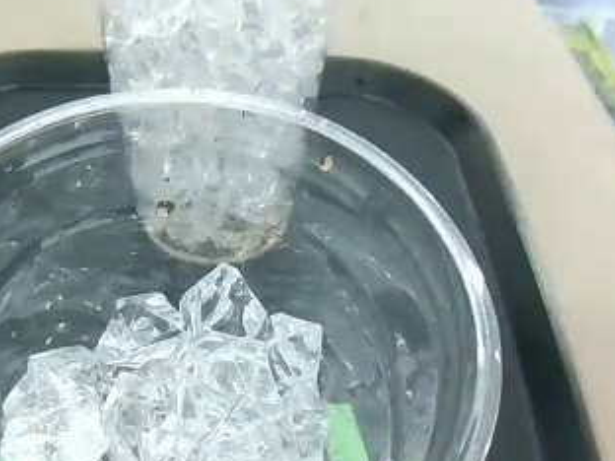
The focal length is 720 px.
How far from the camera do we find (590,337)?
0.249 m

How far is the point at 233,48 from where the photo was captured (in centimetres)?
20.6

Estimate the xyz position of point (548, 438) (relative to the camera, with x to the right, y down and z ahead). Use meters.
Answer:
(0.075, 0.061, 0.203)

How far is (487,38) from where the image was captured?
0.416 m

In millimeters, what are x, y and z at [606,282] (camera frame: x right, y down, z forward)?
(122, 19, 273)

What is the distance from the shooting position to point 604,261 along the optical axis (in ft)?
0.926

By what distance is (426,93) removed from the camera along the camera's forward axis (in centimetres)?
33.2

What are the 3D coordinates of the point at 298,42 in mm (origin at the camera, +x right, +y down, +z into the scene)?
(-2, -59, 219)

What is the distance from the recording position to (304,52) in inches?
8.83

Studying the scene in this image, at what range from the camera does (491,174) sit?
0.937ft

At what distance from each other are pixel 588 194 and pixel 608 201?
0.010m

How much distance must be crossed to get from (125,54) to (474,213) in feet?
0.484

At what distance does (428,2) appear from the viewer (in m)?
0.444

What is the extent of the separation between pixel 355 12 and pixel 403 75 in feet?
0.321

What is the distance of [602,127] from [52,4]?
317 mm

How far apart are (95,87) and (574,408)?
0.252m

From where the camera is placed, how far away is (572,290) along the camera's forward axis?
266 mm
